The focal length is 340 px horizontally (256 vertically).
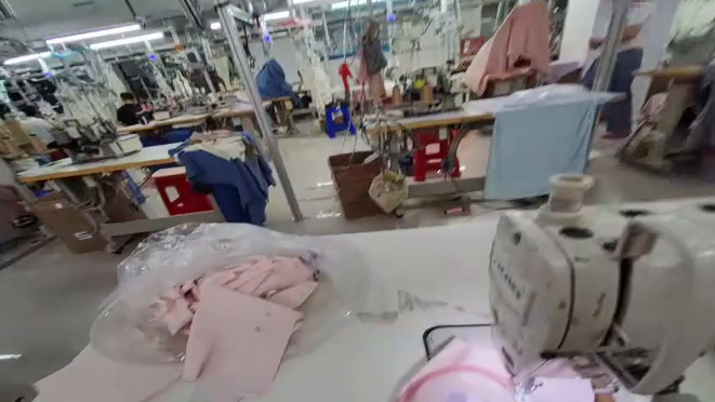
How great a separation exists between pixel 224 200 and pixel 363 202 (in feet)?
2.567

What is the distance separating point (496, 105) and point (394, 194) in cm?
74.7

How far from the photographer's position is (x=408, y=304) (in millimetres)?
381

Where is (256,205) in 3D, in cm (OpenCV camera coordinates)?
(-54.5, 3.6, 178.3)

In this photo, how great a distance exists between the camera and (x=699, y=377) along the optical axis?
10.57 inches

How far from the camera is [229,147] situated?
170.7cm

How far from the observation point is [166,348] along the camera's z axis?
0.337 meters

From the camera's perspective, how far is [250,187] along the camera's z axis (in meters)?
1.721

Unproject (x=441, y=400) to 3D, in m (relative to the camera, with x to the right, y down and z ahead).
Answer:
(0.069, 0.217, 0.262)

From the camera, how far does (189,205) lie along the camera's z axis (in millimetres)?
2606

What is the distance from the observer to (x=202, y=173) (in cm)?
166.9

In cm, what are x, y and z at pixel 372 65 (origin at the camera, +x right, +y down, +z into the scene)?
(5.9, -73.4, 147.8)

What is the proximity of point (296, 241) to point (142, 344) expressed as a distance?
0.235 meters

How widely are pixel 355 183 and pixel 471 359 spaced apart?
172.6 centimetres

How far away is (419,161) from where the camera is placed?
2294mm

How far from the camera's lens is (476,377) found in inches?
10.95
